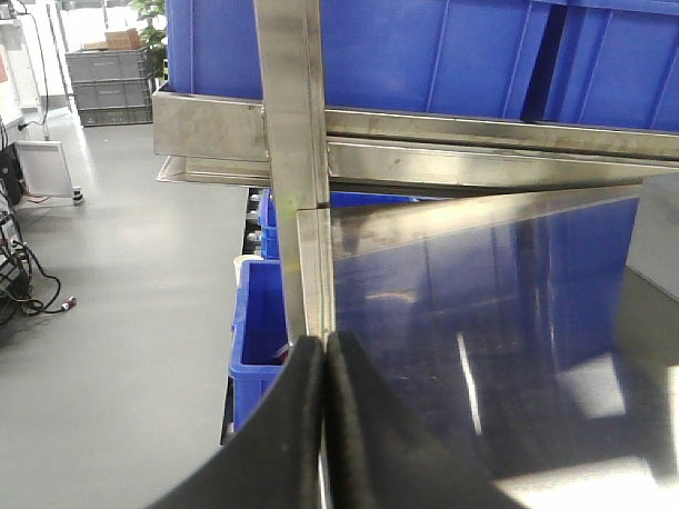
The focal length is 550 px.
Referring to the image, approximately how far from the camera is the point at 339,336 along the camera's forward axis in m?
0.118

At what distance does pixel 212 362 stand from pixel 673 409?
142.1 centimetres

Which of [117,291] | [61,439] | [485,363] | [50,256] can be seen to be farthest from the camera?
[50,256]

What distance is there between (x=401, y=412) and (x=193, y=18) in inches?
25.52

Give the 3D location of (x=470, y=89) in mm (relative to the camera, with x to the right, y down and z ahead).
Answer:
(165, -208, 692)

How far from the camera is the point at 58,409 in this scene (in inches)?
56.94

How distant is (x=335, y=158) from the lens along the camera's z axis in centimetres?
61.8

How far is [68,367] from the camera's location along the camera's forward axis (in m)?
1.598

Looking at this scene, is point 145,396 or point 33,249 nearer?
point 145,396

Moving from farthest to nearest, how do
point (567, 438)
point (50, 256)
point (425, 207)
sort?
point (50, 256) > point (425, 207) > point (567, 438)

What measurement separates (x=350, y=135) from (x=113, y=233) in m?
2.039

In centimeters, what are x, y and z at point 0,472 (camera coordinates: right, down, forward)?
(-77.8, 50.1, 126.7)

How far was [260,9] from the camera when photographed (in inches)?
21.24

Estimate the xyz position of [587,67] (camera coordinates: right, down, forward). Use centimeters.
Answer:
(31.2, -23.7, 69.9)

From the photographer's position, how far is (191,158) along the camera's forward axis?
2.125ft

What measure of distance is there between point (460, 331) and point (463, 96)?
1.316 feet

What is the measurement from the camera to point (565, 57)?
715 mm

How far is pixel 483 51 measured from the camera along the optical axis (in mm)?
671

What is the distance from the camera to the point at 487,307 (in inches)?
16.68

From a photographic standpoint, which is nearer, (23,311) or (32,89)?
(23,311)

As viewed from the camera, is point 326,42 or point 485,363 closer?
point 485,363

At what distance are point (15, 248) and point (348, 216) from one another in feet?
5.771

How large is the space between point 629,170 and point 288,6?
44.4 cm
